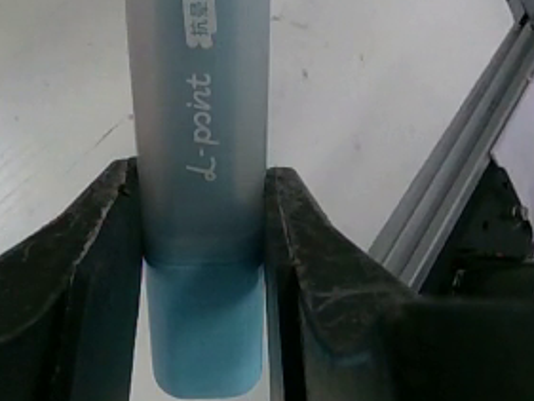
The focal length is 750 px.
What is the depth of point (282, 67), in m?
0.39
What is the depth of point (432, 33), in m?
0.49
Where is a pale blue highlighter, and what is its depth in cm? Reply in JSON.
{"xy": [196, 54], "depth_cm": 12.1}
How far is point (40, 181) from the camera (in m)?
0.28
